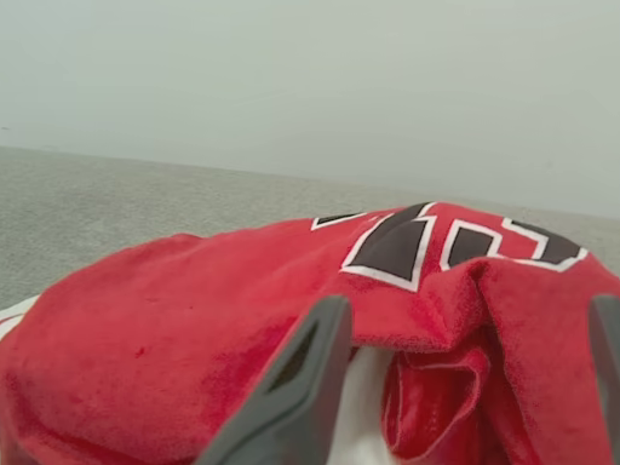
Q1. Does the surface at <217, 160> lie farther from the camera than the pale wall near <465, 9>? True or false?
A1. True

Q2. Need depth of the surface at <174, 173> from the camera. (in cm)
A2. From the look of it, the surface at <174, 173> is 48.3 cm from the camera.

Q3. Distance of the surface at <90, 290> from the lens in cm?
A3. The estimated depth of the surface at <90, 290> from the camera is 21.7 cm.

